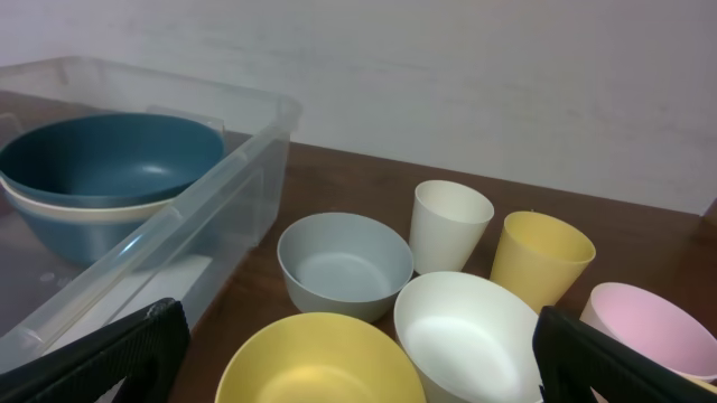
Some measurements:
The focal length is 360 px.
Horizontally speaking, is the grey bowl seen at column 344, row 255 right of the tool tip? no
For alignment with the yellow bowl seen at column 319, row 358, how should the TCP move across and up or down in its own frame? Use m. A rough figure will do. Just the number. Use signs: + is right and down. (-0.03, 0.14)
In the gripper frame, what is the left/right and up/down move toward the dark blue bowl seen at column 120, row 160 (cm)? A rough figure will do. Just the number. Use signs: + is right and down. (-24, 5)
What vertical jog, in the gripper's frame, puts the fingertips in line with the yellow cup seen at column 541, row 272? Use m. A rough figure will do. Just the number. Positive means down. 0.11
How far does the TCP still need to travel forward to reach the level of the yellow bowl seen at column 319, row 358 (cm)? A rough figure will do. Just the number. 12
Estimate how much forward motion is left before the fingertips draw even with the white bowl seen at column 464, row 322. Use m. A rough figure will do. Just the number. 0.17
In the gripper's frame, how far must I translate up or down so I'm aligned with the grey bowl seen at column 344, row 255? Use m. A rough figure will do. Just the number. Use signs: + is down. 0.14
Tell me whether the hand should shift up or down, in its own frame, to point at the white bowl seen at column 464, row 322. down
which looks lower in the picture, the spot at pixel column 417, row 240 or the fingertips the fingertips
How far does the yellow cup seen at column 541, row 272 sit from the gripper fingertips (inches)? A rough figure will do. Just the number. 10
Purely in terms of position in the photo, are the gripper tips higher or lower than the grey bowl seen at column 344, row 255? lower
